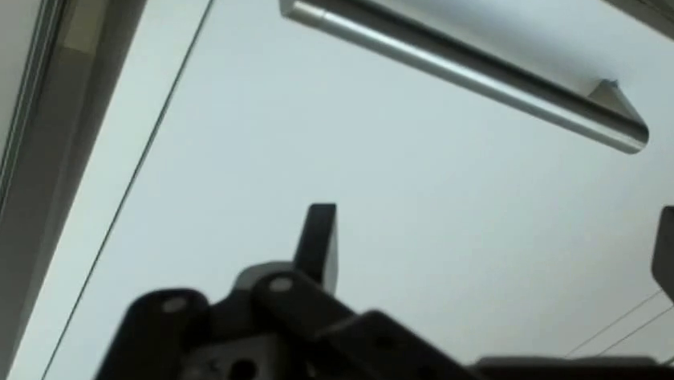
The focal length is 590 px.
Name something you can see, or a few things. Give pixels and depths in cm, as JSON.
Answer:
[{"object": "cabinet handle", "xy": [467, 55], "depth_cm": 20.1}]

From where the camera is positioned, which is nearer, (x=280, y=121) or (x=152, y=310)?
(x=152, y=310)

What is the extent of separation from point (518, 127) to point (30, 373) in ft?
1.102

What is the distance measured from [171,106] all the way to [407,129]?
103 mm

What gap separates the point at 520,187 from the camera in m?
0.315

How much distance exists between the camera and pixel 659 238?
15.3cm

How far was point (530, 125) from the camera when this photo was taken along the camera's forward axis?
0.909 feet

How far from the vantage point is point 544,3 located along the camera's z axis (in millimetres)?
223

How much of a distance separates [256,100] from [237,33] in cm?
3.3

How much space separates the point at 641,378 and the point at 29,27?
213 millimetres

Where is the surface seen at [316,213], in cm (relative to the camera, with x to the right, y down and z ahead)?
(-0.5, 0.6, 14.5)

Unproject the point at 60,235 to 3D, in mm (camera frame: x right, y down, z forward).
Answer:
(-132, 21, 296)

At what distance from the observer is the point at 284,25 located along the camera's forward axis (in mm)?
219

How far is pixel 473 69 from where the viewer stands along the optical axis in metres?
0.202

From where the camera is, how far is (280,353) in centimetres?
11.9

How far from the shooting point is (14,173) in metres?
0.270

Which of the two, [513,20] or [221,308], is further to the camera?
[513,20]

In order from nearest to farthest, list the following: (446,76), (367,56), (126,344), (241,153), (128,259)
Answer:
(126,344) < (446,76) < (367,56) < (241,153) < (128,259)
